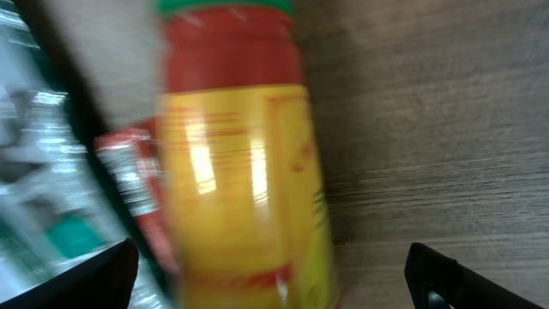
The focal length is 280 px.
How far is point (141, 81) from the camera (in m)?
0.12
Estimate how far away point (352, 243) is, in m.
0.12
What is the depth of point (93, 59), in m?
0.12
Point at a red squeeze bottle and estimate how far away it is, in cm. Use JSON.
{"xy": [246, 213], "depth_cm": 7.4}
